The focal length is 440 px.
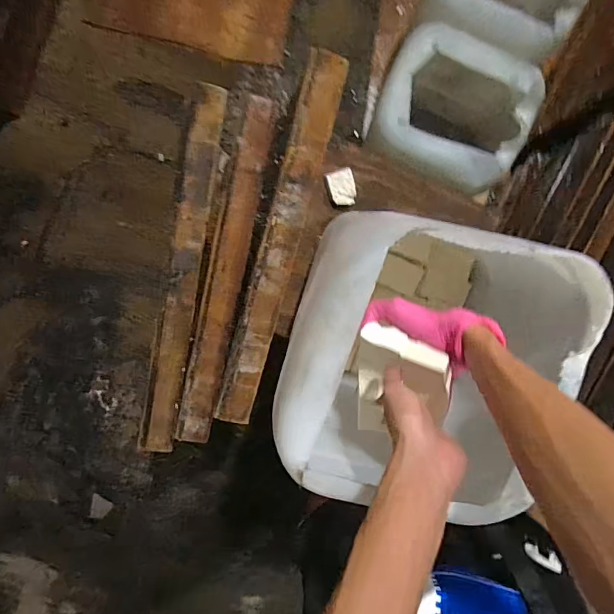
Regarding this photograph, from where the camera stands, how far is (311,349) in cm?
39.2

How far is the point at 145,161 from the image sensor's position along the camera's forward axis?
1.25 metres

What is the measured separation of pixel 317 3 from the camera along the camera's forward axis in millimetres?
1148

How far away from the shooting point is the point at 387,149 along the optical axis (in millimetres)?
772

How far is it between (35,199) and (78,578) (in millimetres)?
1142

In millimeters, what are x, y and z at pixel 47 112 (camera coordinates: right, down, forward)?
(-686, -515, 1174)

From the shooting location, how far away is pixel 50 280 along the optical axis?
1.27m

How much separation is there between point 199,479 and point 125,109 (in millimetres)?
1068

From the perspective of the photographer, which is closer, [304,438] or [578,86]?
[304,438]

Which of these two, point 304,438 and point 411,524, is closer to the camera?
point 411,524

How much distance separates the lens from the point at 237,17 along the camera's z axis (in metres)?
1.14

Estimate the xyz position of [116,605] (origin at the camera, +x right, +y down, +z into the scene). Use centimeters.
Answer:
(-59.9, 93.7, 139.2)

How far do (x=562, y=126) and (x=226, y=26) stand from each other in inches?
33.32

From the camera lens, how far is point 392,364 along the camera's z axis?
0.45 metres

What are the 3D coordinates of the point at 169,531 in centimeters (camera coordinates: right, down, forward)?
(-42.2, 68.9, 135.9)

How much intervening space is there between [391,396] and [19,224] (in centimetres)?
124.4

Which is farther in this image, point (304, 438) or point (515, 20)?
point (515, 20)

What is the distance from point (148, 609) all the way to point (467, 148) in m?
1.56

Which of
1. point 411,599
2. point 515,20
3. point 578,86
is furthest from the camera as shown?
point 578,86

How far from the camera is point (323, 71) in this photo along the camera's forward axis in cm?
61.2

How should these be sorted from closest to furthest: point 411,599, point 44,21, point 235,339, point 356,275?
point 411,599
point 356,275
point 235,339
point 44,21

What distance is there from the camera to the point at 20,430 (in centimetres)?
129.3

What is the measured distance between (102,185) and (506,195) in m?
1.05
